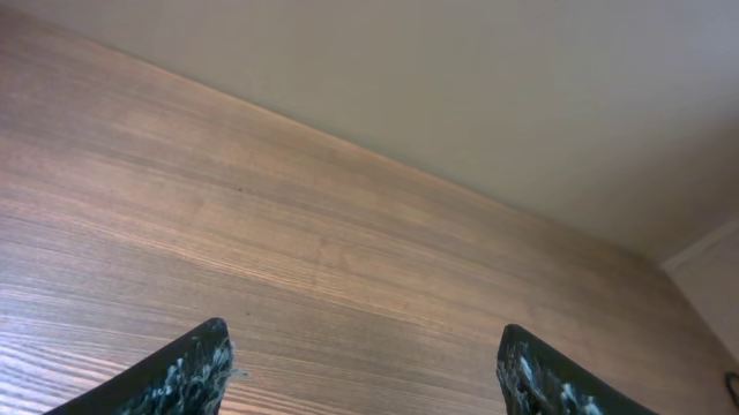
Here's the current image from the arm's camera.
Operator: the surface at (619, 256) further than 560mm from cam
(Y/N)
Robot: Y
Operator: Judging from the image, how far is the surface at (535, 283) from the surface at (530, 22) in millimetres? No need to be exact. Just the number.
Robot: 454
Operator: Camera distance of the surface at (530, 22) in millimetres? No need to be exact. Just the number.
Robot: 619
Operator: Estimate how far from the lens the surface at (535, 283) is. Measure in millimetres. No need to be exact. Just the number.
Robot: 684
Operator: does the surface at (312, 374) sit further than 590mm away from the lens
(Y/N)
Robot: N
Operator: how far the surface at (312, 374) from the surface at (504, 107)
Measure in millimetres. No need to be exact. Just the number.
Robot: 589
